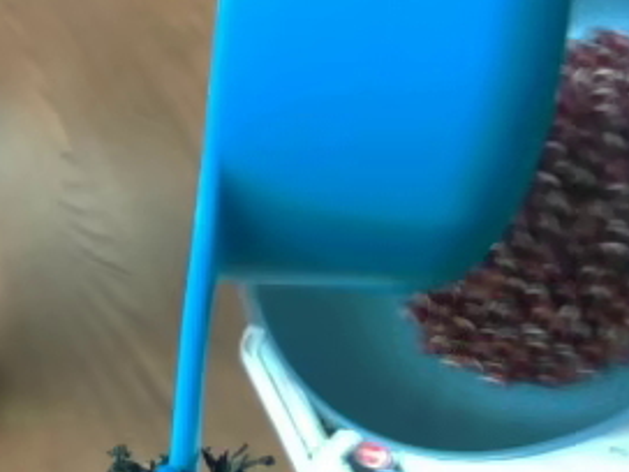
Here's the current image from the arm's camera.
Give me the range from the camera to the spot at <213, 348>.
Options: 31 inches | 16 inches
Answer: 16 inches
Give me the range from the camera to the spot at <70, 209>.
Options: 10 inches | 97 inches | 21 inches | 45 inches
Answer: 21 inches
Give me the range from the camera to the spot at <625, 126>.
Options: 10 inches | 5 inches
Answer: 10 inches
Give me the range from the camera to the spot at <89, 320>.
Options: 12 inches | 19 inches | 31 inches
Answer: 19 inches
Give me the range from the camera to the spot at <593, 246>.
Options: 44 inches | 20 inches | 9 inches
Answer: 9 inches
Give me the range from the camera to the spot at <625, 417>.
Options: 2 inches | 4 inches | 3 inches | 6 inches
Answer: 6 inches
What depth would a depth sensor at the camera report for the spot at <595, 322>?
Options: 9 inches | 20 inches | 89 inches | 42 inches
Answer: 9 inches
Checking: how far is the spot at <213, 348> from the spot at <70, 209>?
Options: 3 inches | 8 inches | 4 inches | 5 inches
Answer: 8 inches
